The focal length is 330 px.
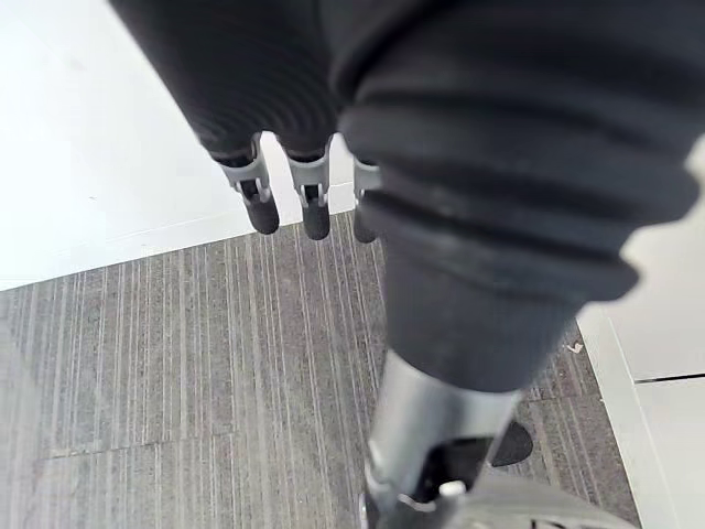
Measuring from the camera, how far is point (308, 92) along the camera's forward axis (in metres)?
0.08

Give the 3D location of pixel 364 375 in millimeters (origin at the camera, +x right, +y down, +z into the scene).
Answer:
(2, 203, 640)

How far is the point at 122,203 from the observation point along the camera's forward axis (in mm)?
604

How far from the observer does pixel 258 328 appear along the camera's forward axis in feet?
2.29

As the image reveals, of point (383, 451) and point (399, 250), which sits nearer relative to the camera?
point (399, 250)

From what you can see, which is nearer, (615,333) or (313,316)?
(615,333)

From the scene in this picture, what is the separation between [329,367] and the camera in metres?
0.65

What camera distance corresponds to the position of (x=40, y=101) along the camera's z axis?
40.3cm

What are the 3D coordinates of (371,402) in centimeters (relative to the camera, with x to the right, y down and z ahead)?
(1.6, 25.0, 62.5)

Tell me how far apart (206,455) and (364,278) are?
0.46 meters

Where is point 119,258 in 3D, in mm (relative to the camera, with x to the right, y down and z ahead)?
(-569, -23, 786)

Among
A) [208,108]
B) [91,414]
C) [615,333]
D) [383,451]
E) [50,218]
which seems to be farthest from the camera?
[91,414]

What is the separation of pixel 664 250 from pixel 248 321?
2.197ft

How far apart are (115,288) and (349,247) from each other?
55.5cm

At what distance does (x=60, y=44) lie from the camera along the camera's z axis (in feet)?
1.15

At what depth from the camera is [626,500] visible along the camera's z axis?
50.6cm

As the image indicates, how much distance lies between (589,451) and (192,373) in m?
0.74

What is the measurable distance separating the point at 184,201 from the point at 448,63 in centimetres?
65.8

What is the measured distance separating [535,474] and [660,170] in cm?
63.1

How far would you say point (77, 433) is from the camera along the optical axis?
2.274 ft

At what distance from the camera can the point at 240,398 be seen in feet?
2.18

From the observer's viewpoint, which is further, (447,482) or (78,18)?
(78,18)

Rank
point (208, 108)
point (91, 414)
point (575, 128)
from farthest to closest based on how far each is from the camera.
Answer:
1. point (91, 414)
2. point (208, 108)
3. point (575, 128)
